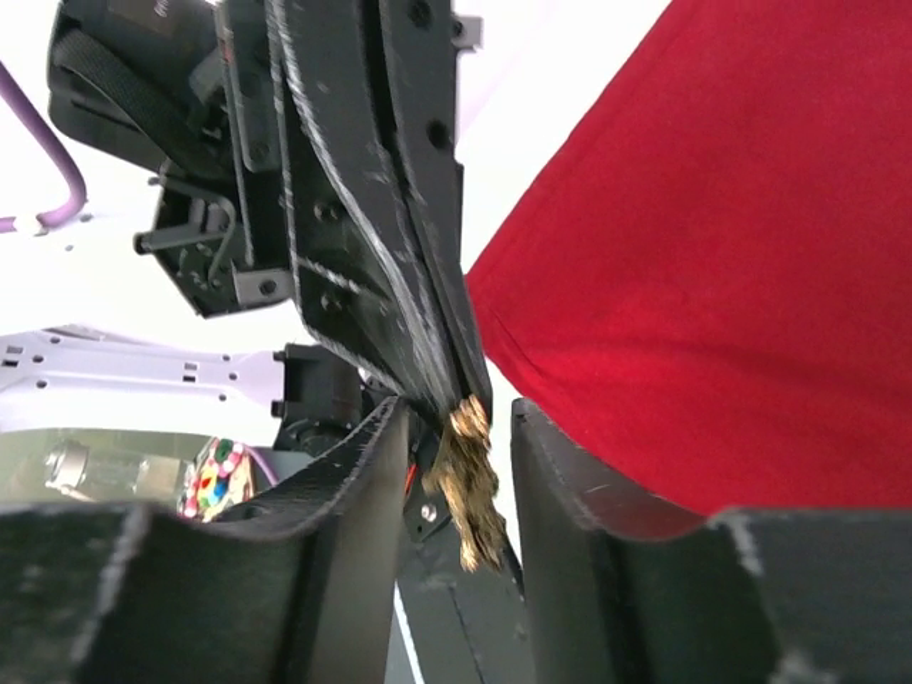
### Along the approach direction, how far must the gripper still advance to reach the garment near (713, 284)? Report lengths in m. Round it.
about 0.18m

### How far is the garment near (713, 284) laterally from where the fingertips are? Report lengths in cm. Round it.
17cm right

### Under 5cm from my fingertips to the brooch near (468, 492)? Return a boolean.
true

